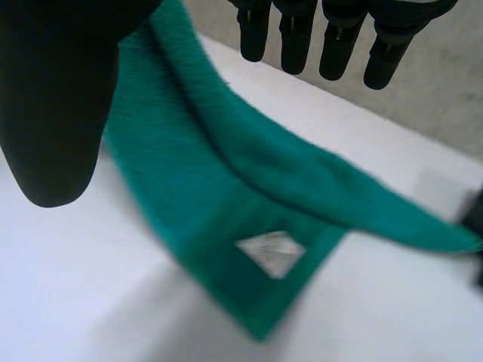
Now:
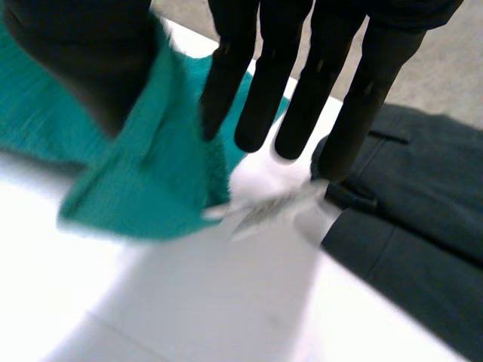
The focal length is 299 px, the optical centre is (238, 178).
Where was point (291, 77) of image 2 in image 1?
[396, 123]
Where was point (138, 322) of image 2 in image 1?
[395, 321]
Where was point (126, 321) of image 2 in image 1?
[390, 320]
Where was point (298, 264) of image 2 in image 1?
[461, 296]
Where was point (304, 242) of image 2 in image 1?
[459, 281]
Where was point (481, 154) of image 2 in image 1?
out of view
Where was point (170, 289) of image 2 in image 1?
[401, 306]
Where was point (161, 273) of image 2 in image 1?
[393, 296]
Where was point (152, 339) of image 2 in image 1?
[405, 331]
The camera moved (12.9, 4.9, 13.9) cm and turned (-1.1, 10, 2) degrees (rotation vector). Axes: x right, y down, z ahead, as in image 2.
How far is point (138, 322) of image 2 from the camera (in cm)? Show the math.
Same point in image 1: (395, 321)
Lens distortion: small
Without the rotation = (395, 321) rotated by (1.1, -10, -2) degrees = (337, 300)
Shift in x = 337 - 138 = 199 px
Pixels from centre = 337 - 238 = 99 px
Depth = (focal length * move right - pixels from centre * move ahead) / shift = (299 * 12.9 - 99 * 13.9) / 199 = (3857.1 - 1376.1) / 199 = 2481 / 199 = 12.5 cm
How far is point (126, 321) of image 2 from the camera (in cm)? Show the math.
Same point in image 1: (390, 320)
Lens distortion: small
Without the rotation = (390, 320) rotated by (1.1, -10, -2) degrees = (332, 299)
Shift in x = 332 - 126 = 206 px
Pixels from centre = 332 - 238 = 94 px
Depth = (focal length * move right - pixels from centre * move ahead) / shift = (299 * 12.9 - 94 * 13.9) / 206 = (3857.1 - 1306.6) / 206 = 2550.5 / 206 = 12.4 cm
